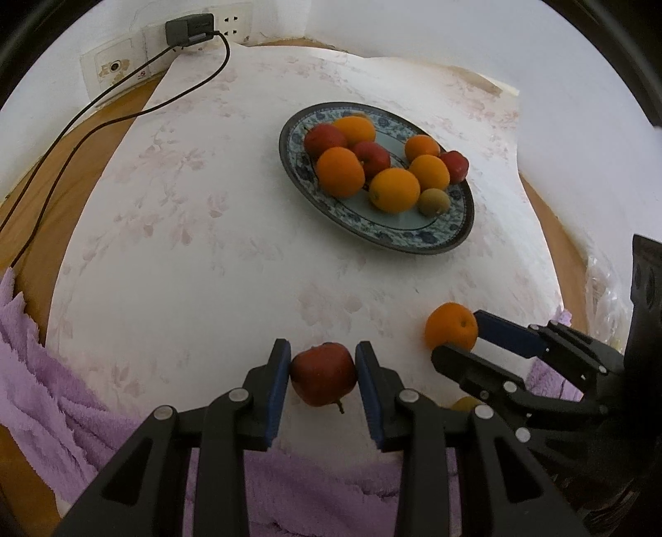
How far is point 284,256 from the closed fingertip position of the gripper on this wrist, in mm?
60

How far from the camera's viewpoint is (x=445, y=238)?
6.89 inches

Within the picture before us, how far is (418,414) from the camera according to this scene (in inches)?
2.63

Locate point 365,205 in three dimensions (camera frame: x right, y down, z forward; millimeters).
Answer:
(33, -56, 177)

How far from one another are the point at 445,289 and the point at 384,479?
13.8 centimetres

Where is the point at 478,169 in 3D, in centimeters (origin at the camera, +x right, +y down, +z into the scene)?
(20.5, -14.6, 25.9)

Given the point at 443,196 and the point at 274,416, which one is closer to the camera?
the point at 274,416

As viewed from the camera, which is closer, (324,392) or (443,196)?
(324,392)

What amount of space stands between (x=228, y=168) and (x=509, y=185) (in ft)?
1.185

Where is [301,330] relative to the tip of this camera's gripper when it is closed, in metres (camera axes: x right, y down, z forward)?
(-0.010, -0.007, 0.010)

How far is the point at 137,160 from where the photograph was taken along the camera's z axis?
15.5 cm

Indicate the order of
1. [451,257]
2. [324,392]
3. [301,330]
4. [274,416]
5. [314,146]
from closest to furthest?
[274,416] → [324,392] → [301,330] → [314,146] → [451,257]

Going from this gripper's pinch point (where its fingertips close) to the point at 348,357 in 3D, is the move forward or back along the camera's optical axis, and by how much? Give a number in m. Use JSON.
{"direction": "back", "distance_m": 0.020}

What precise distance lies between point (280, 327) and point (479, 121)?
1.399 feet

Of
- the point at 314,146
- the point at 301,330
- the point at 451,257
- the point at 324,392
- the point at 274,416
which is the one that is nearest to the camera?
the point at 274,416

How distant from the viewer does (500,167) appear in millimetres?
285

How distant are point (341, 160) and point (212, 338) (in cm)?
13.1

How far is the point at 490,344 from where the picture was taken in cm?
16.6

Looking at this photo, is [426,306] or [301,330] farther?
[426,306]

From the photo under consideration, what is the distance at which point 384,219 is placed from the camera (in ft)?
0.577

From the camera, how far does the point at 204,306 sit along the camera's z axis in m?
0.132

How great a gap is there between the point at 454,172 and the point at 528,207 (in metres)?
0.205

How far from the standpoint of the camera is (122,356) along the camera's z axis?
0.109 meters

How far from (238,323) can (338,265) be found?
0.231 feet

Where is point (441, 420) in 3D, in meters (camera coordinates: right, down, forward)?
(0.037, 0.042, 0.062)

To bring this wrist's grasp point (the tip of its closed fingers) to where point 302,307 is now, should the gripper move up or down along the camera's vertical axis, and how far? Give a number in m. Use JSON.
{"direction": "up", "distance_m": 0.020}

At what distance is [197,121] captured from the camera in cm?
18.3
